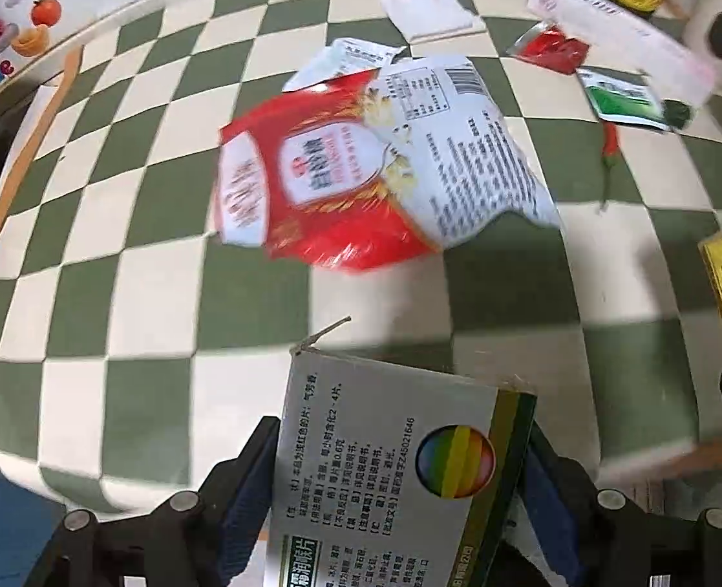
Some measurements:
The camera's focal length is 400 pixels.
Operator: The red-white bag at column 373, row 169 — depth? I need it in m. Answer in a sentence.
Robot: The range from the camera to the red-white bag at column 373, row 169 is 0.264 m.
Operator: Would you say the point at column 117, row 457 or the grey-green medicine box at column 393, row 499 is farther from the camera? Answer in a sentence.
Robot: Of the point at column 117, row 457 and the grey-green medicine box at column 393, row 499, the one farther from the camera is the point at column 117, row 457.
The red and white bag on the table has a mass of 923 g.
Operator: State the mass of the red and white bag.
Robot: 923 g
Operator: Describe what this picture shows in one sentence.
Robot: A gripper holds a medicine box in front of a table with a green and white checkered cover, on which lie a red and white food bag, a chili pepper and some small packets.
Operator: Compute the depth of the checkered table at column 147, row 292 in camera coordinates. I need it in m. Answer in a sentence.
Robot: Relative to the camera, the checkered table at column 147, row 292 sits at a depth of 0.258 m.
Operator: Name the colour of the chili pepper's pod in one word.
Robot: Red
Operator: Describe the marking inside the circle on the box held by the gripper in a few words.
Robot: Rainbow-coloured stripes
